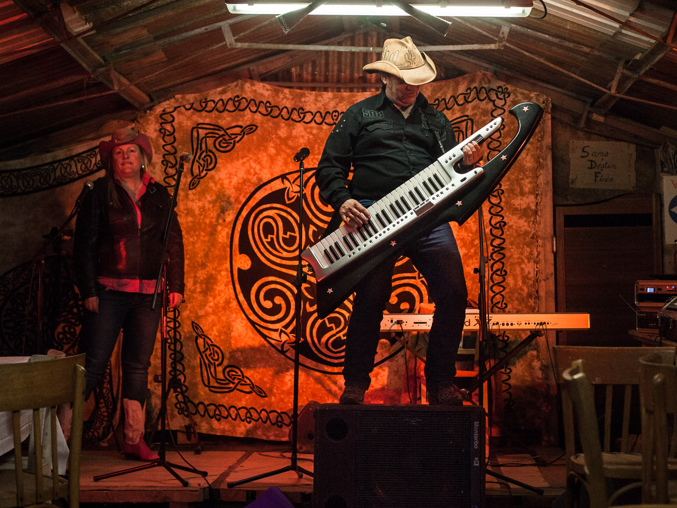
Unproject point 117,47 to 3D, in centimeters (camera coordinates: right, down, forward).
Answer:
(-142, -133, 503)

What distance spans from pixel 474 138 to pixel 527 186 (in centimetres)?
216

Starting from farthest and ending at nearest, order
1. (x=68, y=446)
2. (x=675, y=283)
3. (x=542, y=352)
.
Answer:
(x=542, y=352) → (x=675, y=283) → (x=68, y=446)

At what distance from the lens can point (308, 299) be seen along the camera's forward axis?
5800 mm

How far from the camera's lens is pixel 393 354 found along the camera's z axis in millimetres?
5315

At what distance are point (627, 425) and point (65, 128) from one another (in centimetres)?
469

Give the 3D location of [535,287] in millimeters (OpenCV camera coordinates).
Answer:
(1443, 242, 5682)

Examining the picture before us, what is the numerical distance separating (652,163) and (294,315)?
9.73ft

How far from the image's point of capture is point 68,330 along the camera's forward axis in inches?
235

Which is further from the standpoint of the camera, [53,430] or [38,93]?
[38,93]

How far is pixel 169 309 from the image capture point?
5540mm

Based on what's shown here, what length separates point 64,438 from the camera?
3.38 m

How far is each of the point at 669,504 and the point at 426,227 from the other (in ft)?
5.56

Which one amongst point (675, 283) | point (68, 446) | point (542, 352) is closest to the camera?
point (68, 446)

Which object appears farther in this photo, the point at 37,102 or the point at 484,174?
the point at 37,102

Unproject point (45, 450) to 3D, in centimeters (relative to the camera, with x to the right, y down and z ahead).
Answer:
(-118, 79, 323)

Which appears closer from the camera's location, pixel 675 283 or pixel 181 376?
pixel 675 283

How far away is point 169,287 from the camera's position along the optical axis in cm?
512

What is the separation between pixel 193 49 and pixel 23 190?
172cm

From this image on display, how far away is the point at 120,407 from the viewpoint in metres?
5.79

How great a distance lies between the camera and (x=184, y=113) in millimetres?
6035

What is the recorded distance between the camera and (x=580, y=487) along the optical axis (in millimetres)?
3465

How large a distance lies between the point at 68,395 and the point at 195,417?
3.18 meters
